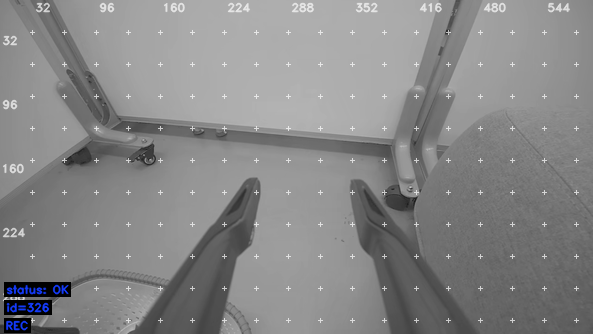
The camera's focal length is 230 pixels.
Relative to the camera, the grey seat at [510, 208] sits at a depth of 20.5 centimeters.
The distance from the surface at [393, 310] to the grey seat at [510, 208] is 22.3 centimeters.
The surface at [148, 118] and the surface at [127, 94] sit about 9.7 centimeters from each other.
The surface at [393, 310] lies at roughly 6.3 centimeters from the camera.
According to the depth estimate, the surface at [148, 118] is 77.1 centimeters from the camera.
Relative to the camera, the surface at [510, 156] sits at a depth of 23.1 centimeters.
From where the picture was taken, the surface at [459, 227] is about 26.3 centimeters away.
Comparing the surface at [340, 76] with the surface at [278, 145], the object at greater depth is the surface at [278, 145].
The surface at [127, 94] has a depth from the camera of 72.0 centimeters.
